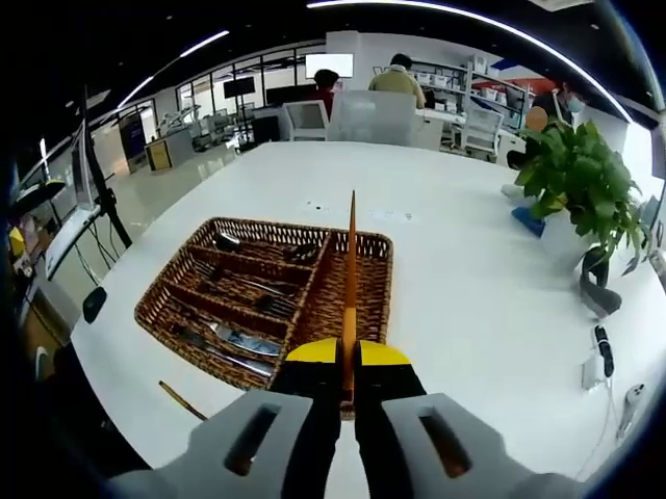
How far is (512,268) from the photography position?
1.090 feet

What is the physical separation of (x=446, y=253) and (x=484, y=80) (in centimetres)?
538.6

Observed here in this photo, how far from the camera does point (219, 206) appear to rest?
1.687 feet

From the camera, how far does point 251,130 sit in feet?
14.11

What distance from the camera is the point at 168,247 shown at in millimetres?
386

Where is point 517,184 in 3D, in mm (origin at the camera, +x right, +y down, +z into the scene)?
(390, -131, 375)

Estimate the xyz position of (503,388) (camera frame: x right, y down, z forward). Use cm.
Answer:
(19.8, 18.5, 17.6)

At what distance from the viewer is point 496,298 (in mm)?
286

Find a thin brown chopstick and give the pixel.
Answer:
[351,270]

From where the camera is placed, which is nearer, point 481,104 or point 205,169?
point 205,169

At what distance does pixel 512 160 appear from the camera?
1.12m

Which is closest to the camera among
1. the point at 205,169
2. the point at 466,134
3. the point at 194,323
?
the point at 194,323

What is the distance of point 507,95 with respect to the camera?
2.08 m

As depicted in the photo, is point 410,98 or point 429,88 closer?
point 410,98

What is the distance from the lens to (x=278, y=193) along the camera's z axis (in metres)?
0.55

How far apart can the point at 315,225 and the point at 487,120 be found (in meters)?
2.51

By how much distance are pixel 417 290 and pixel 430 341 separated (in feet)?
0.28

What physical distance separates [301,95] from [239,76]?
2.39m
